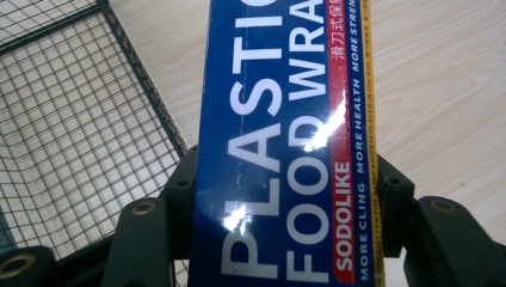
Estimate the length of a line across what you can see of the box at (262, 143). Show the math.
True size ≈ 5.0 cm
Opposite edges: (199, 143), (374, 143)
Size in pixels = 374 - 199 = 175 px
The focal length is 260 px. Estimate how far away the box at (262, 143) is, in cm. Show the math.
Depth = focal length · true size / size in pixels = 260 · 5.0 / 175 = 7.4 cm
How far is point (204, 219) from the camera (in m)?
0.07
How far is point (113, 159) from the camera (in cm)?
25.1
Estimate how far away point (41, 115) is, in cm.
25.4
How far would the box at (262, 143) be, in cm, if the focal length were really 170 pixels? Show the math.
Depth = focal length · true size / size in pixels = 170 · 5.0 / 175 = 4.9 cm
